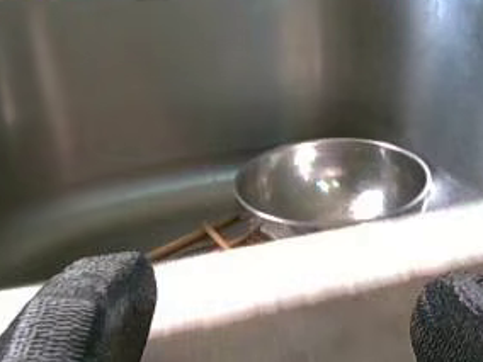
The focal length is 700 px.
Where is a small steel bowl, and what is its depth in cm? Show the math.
Position in the image: (310, 186)
Edges: (238, 199), (426, 166)
Size in the image = sqrt((426 - 238)^2 + (199 - 166)^2) = 191 px
Actual size: about 14.5 cm
Depth = focal length * actual size / size in the image = 700 * 14.5 / 191 = 53.1 cm
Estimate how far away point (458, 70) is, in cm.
53.4
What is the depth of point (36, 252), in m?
0.548
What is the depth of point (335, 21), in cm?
58.5
